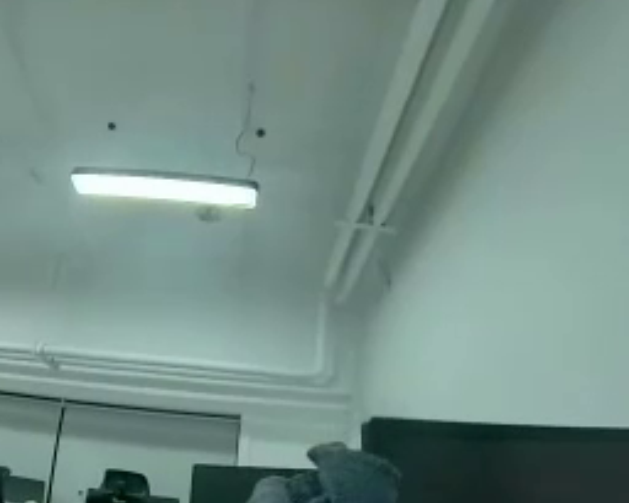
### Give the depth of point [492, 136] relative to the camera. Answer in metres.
The photo places point [492, 136] at a depth of 1.79 meters.

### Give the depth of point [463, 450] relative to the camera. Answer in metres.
The photo places point [463, 450] at a depth of 0.13 meters.

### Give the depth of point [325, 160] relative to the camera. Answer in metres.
The photo places point [325, 160] at a depth of 2.79 meters.

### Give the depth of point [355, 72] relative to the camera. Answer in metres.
The photo places point [355, 72] at a depth of 2.28 meters.

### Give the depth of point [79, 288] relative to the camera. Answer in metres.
The photo places point [79, 288] at a depth of 3.20 meters.

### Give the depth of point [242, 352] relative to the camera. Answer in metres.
The photo places point [242, 352] at a depth of 3.08 meters.

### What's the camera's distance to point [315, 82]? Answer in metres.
In this image, the depth of point [315, 82] is roughly 2.35 meters.

